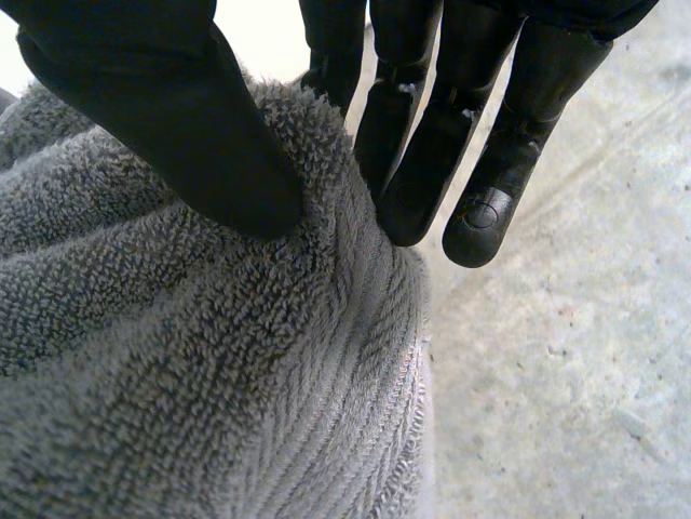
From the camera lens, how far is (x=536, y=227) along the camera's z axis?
0.67 m

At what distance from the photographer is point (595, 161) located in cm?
68.7

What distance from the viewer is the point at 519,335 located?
0.62 metres

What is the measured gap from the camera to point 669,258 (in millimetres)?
602

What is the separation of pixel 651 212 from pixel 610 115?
188mm

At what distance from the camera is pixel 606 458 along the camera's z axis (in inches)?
21.08

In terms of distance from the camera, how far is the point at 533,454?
0.56 metres

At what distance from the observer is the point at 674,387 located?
1.784ft

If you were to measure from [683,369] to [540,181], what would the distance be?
33.2 cm

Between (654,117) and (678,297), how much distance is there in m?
0.31

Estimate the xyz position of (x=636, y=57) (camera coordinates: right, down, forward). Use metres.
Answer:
(0.514, -0.345, 0.734)

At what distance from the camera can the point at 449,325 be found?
0.66 meters

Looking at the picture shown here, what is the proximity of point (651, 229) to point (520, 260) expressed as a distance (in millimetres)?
189

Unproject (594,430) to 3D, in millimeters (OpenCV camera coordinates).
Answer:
(330, 228, 550)

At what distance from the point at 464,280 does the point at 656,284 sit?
0.861 ft

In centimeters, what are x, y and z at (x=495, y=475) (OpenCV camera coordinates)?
(20.5, 29.2, 56.3)

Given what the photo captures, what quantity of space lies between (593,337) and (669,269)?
14.7cm

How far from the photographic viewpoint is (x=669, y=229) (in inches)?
24.28
